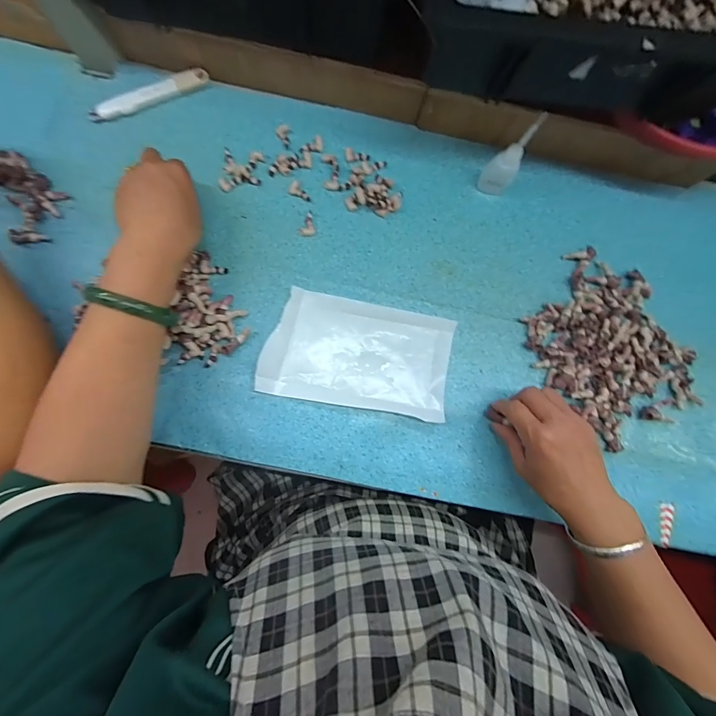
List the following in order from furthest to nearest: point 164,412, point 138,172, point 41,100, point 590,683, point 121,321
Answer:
1. point 41,100
2. point 164,412
3. point 138,172
4. point 121,321
5. point 590,683

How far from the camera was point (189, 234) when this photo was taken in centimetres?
33.3

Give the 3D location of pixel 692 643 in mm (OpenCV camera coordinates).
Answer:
(280, 239, 307)

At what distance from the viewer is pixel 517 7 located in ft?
0.891

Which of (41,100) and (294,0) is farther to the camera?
(41,100)

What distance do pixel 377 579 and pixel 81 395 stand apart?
252mm

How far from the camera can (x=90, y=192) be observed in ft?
1.338

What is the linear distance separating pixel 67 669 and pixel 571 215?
579 millimetres

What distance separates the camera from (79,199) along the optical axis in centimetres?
40.8

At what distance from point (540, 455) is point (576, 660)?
5.74 inches

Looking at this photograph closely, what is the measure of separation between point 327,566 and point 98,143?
0.498 metres

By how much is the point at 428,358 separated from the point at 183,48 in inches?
16.78

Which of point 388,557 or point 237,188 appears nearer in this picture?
point 388,557

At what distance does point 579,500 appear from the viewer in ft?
1.052

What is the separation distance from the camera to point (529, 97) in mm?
342

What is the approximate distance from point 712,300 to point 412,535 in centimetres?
45.4

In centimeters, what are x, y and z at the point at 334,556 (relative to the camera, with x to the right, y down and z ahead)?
(-1.7, 14.3, 26.4)

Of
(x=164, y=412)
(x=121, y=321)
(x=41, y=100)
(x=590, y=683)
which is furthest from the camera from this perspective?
(x=41, y=100)

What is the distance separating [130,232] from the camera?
310 millimetres

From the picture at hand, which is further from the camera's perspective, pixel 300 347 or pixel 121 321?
pixel 300 347

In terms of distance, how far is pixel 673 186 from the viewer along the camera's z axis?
0.454m

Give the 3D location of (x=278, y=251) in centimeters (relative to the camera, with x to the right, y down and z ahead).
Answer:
(-9.0, -12.1, 41.5)

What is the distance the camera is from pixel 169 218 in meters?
0.322
